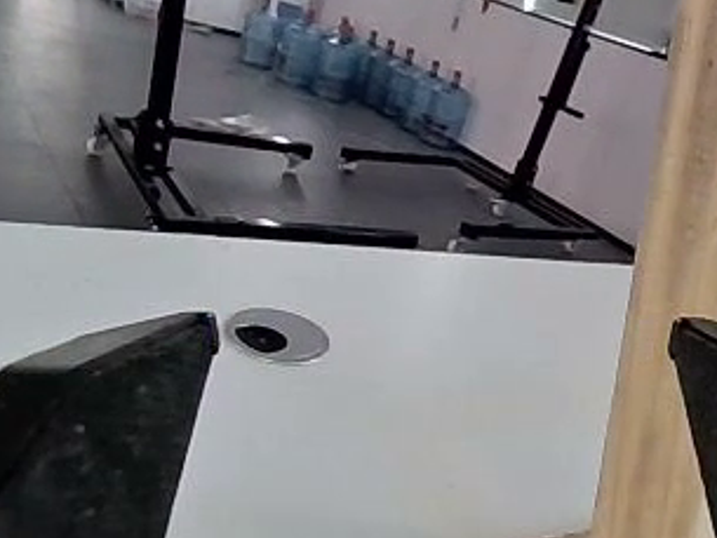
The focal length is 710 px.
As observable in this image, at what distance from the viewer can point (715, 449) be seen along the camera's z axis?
0.265 feet

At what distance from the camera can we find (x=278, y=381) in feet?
1.177

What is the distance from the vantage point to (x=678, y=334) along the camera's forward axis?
0.310 feet

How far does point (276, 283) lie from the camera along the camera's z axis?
44.9 cm

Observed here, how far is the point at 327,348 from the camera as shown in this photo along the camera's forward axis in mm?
398

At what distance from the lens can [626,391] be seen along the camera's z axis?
186 mm

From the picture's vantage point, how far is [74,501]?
2.71 inches

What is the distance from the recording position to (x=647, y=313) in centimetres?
17.2

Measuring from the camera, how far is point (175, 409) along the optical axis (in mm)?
90
